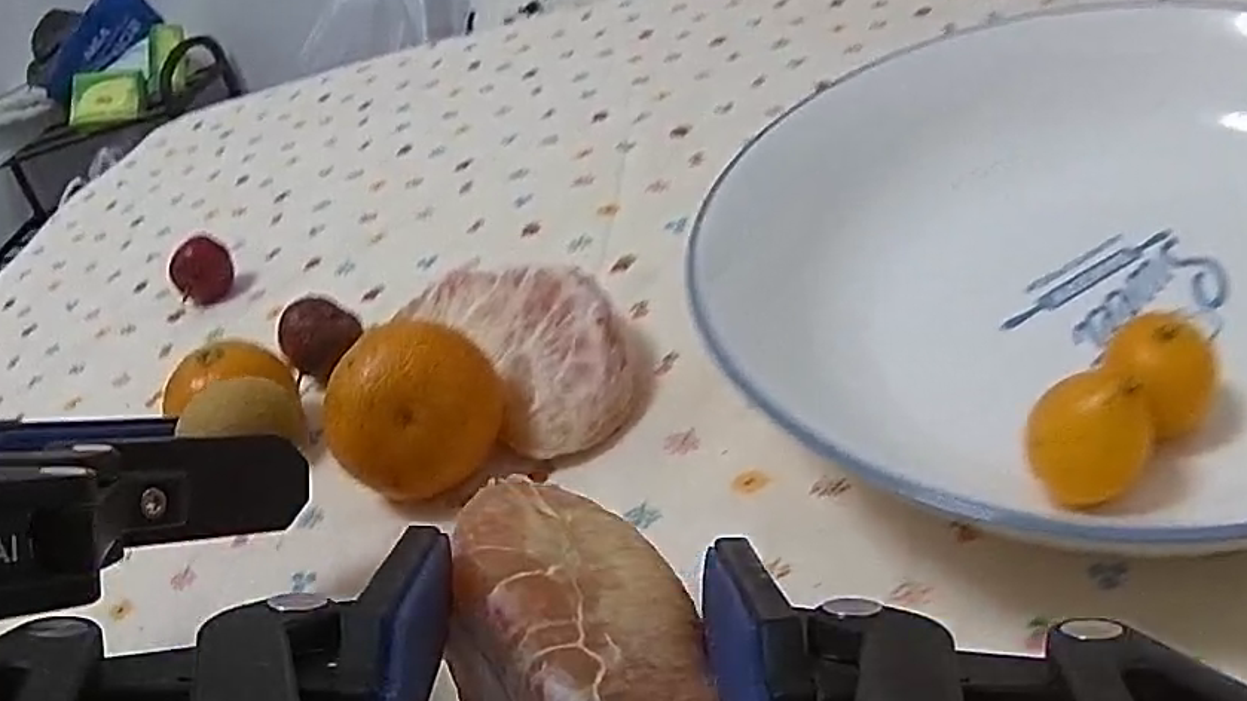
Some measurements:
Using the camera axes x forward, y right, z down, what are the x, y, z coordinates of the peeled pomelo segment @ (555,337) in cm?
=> (27.7, -0.7, 1.2)
